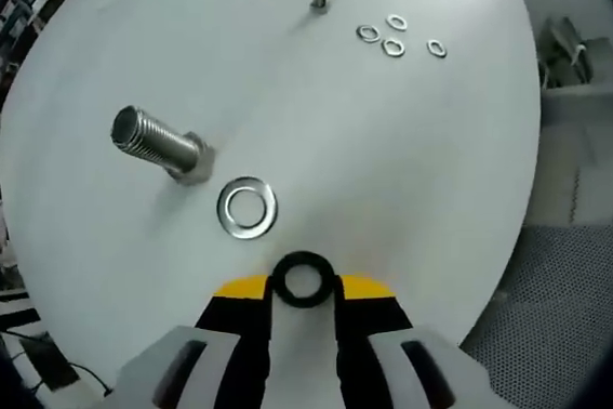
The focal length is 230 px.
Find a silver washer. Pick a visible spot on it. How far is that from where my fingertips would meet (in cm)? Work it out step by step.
Where the fingertips would meet: pixel (295, 264), depth ~ 12.4 cm
Silver washer: pixel (250, 184), depth ~ 14.0 cm
Ahead = object depth - fingertip depth = 14.0 - 12.4 = 1.6 cm
Right of the fingertips ~ -2.9 cm
Down from the fingertips ~ -4.5 cm
Distance = sqrt(ahead**2 + right**2 + down**2) = sqrt(1.6**2 + (-2.9)**2 + (-4.5)**2) = 5.6 cm
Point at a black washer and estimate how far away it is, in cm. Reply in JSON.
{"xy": [312, 260], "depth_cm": 12.7}
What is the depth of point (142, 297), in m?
0.128
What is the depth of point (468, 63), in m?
0.154
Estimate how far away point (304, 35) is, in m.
0.158
